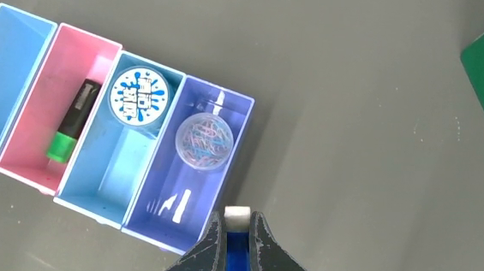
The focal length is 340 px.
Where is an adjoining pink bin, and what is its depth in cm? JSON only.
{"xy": [80, 55], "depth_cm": 38.9}
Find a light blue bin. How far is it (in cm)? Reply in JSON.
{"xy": [13, 47], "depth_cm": 38.6}
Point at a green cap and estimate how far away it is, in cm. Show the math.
Position in the image: (62, 145)
Opposite edges: (56, 161), (67, 135)
Size in pixels = sqrt((67 - 56)^2 + (161 - 135)^2) = 28 px
True size: about 3.3 cm
Depth = focal length * true size / size in pixels = 340 * 3.3 / 28 = 40.1 cm
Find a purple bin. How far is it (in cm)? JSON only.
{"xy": [175, 201], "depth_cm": 39.5}
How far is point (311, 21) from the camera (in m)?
0.411
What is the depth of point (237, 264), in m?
0.120
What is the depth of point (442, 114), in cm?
39.4
